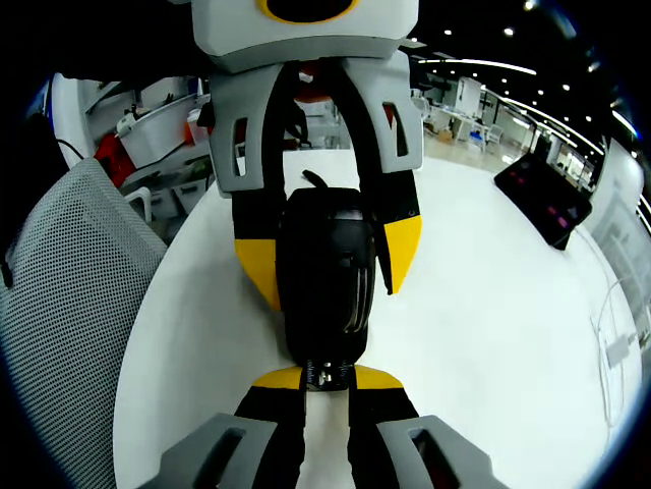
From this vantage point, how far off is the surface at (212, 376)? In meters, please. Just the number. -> 0.117
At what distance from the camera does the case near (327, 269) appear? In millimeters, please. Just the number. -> 90
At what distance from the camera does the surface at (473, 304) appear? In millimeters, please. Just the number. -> 158
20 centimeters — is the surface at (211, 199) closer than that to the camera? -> no
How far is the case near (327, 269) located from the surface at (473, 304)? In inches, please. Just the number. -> 6.0
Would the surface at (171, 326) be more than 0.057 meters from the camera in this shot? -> yes
